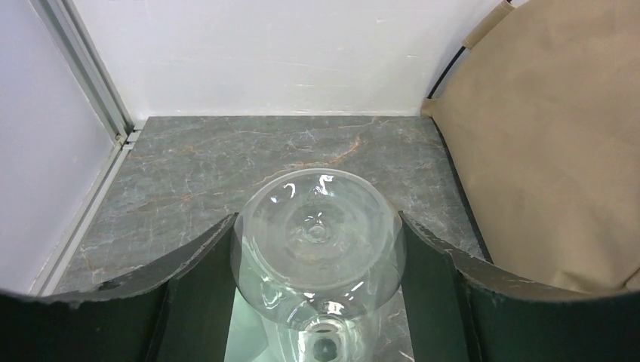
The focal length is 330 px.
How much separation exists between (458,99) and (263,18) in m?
0.295

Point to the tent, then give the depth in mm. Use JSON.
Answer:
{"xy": [543, 150], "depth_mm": 309}

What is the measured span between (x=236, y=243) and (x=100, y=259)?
323mm

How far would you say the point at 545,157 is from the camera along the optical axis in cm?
30.6

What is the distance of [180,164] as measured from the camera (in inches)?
18.26

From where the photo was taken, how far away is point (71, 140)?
1.469 ft

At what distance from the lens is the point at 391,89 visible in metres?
0.533

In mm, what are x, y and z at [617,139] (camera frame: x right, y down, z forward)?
(229, -33, 252)

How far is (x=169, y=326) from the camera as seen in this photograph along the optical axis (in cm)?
7.5

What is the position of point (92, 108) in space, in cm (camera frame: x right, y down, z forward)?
(-35.6, -11.2, 49.3)

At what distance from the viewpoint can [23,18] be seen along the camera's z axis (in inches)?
14.76

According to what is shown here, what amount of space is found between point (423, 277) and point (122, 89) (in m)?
0.564

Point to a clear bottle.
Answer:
(317, 241)

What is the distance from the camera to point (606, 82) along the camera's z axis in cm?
27.7

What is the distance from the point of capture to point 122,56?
1.559ft

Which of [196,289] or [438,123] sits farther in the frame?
[438,123]

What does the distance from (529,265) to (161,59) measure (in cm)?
53.3

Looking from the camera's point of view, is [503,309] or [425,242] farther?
[425,242]

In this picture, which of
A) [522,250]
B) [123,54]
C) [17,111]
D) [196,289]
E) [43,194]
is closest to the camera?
[196,289]
